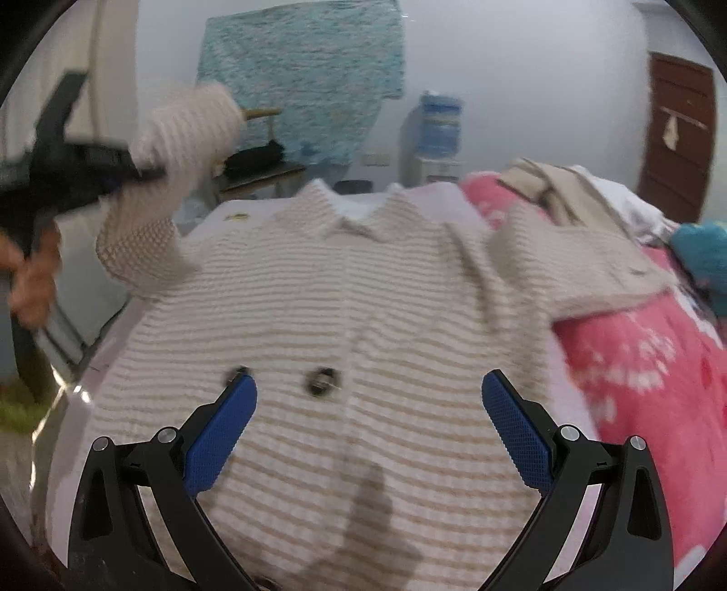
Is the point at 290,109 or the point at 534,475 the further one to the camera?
the point at 290,109

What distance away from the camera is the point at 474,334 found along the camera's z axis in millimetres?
256

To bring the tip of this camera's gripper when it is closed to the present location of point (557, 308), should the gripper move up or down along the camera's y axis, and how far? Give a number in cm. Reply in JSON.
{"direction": "up", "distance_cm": 2.9}

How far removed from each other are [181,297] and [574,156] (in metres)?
2.289

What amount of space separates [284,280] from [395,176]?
159.6cm

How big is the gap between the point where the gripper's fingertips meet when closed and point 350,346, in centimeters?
13.0

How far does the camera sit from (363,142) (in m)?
1.554

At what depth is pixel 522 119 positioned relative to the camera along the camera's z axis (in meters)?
1.325

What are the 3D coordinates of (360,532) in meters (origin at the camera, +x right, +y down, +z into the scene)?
(-0.006, 0.147, 0.134)

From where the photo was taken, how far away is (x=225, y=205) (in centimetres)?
62.5

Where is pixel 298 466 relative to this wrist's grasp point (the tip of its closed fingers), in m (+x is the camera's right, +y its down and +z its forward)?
(-0.052, 0.082, 0.043)

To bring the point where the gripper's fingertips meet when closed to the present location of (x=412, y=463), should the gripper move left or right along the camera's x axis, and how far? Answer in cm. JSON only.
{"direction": "right", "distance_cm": 3.0}

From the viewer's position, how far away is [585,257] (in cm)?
31.7

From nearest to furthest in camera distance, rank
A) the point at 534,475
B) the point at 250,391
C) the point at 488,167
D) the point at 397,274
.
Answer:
the point at 534,475 < the point at 250,391 < the point at 397,274 < the point at 488,167

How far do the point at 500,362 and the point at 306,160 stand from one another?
1744 millimetres

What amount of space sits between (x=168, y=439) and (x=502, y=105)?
6.430 feet

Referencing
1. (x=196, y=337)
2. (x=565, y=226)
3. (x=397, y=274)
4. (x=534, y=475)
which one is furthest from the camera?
(x=565, y=226)

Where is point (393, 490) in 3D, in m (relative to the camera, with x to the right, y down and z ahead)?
(0.016, 0.129, 0.160)

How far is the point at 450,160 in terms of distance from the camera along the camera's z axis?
4.745ft

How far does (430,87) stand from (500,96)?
0.443m

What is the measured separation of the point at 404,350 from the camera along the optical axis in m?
0.263

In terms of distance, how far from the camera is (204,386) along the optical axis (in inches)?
8.71

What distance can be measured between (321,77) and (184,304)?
5.347ft

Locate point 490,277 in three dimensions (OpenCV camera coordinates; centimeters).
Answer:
(13.3, -2.5, 29.2)

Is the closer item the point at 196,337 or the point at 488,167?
the point at 196,337

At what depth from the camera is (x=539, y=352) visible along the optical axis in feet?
0.732
